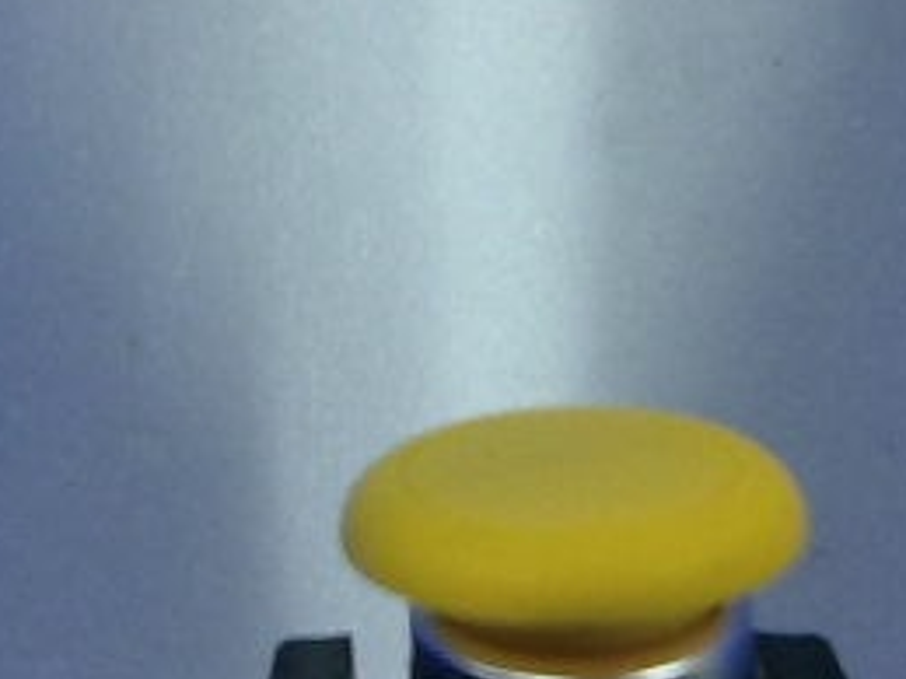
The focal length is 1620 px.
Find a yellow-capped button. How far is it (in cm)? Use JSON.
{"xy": [568, 533], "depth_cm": 13.6}
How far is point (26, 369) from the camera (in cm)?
21.3
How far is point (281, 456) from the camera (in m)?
0.216
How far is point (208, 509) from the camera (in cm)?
21.5
